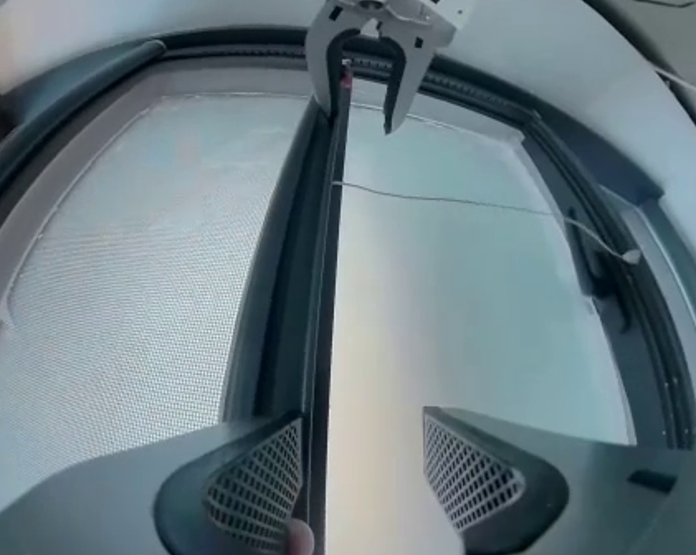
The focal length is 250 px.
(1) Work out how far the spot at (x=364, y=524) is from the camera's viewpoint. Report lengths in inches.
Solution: roughly 4.8in
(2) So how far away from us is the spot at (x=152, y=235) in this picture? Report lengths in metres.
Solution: roughly 0.215m
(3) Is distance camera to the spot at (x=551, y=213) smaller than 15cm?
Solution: nope
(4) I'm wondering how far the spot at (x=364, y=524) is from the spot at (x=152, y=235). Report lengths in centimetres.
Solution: roughly 30.7cm
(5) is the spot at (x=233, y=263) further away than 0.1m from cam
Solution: yep
